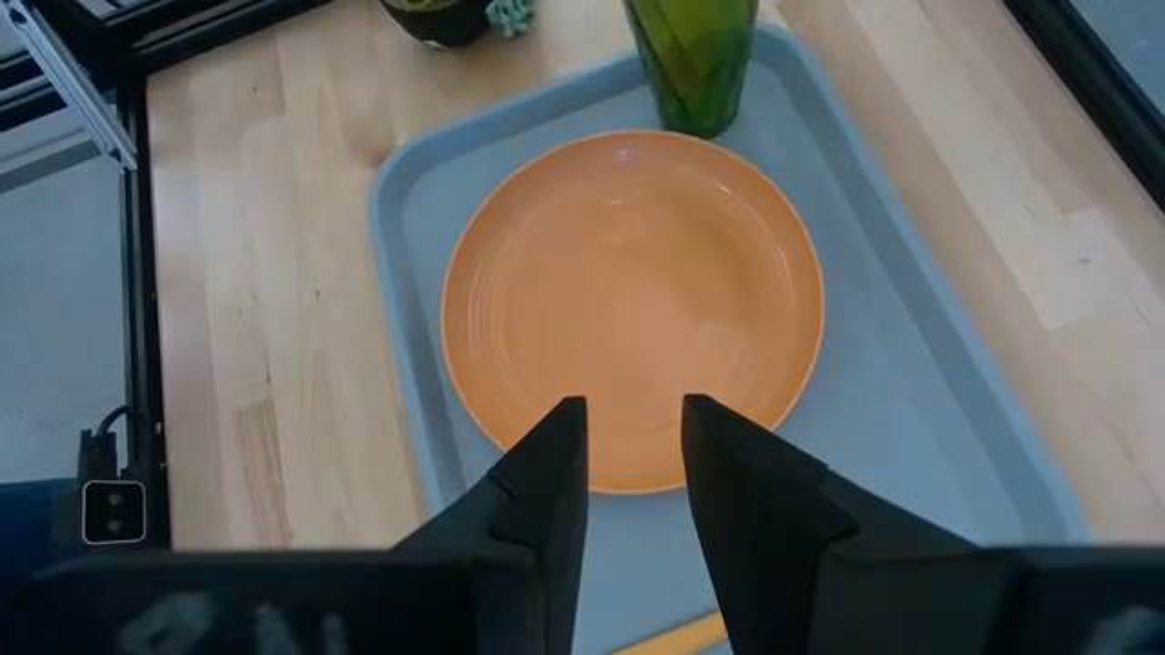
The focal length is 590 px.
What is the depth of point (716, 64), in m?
0.37
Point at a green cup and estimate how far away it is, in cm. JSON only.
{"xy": [694, 33], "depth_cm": 33.7}
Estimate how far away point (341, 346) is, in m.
0.45
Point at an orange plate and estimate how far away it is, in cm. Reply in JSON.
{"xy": [638, 293], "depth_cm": 41.0}
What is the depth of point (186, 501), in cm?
43.9
